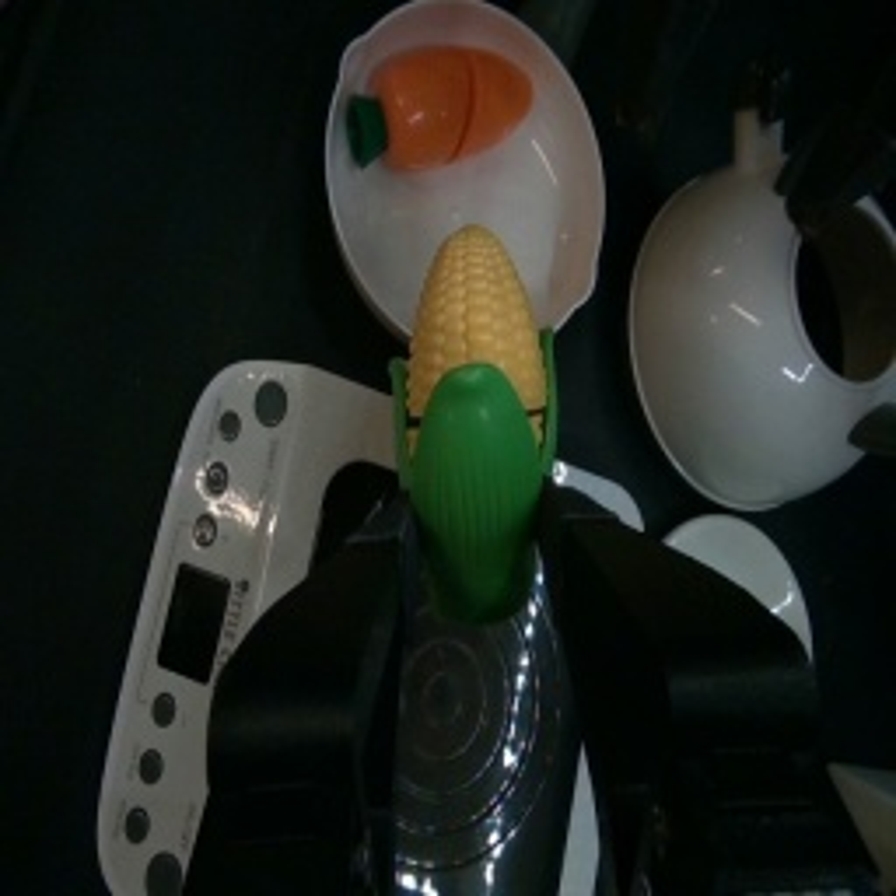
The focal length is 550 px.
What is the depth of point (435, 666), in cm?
20.3
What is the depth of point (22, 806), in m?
0.195
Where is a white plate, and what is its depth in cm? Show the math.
Location: (540, 187)
Edges: (326, 172), (599, 159)
Size in pixels = √((599 − 326)² + (172 − 159)²) = 273 px
True size ≈ 11.7 cm
Distance from the camera = focal length × true size / size in pixels = 550 × 11.7 / 273 = 23.6 cm
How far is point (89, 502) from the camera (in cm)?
21.0
